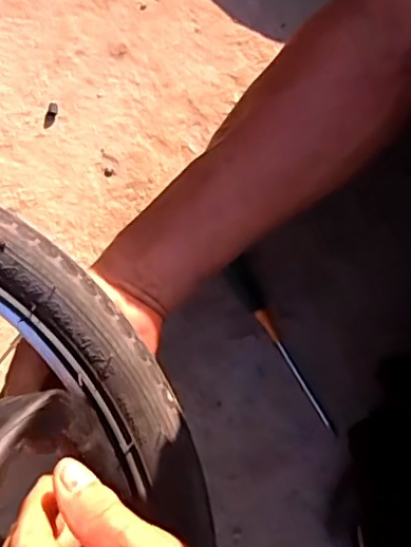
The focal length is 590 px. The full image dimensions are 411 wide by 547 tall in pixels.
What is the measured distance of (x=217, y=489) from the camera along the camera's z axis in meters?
0.582

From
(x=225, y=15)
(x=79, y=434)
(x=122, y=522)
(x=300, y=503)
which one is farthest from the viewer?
(x=225, y=15)

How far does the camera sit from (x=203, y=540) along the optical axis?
1.164ft

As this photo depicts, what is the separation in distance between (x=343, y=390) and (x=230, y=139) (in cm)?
30.1

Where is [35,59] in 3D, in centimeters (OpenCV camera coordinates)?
(-18.8, -23.7, 61.0)

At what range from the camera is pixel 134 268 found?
0.398 meters

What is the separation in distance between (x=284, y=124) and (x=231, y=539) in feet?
1.280

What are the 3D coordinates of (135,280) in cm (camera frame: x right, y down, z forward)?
(-4.8, 0.3, 39.8)

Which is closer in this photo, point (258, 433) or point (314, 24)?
point (314, 24)

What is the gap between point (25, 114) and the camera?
1.982 feet

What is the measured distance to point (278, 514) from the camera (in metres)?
0.583

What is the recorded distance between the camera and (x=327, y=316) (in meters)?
0.611

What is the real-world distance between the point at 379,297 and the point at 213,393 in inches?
7.49

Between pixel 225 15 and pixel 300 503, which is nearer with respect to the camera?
pixel 300 503

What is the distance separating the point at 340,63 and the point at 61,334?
0.759 feet

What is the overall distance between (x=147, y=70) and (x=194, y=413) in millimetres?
359

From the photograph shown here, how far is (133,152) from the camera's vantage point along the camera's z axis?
611 millimetres

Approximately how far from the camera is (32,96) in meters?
0.607

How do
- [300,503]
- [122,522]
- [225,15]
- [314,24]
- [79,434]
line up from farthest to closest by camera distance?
[225,15]
[300,503]
[314,24]
[79,434]
[122,522]

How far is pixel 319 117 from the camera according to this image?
369 mm

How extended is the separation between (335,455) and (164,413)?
0.290 m

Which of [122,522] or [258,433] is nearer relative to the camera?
[122,522]

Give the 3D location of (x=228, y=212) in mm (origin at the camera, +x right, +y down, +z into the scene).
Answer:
(14, -42, 393)
